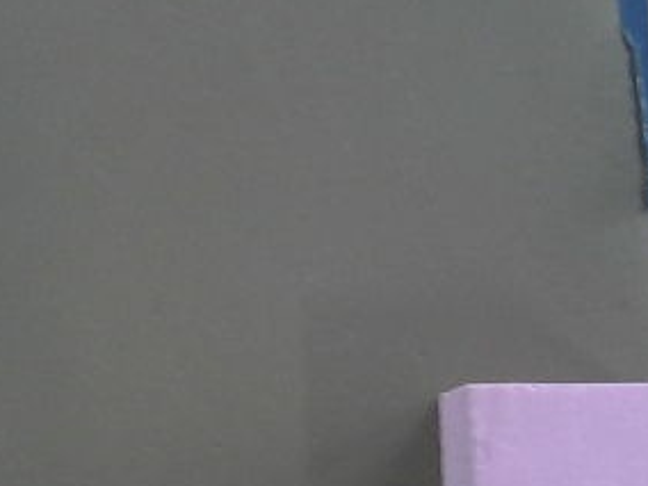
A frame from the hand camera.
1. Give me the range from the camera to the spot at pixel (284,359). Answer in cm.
The depth is 32.4 cm.
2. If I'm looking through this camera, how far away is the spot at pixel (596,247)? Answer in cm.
I'd say 33.4 cm.
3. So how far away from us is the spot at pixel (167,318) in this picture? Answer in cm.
That's 32.6 cm.
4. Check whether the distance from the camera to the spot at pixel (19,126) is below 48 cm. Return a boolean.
true
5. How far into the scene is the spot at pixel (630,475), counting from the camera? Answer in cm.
About 26.2 cm from the camera.
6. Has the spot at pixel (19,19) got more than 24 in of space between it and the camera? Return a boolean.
false
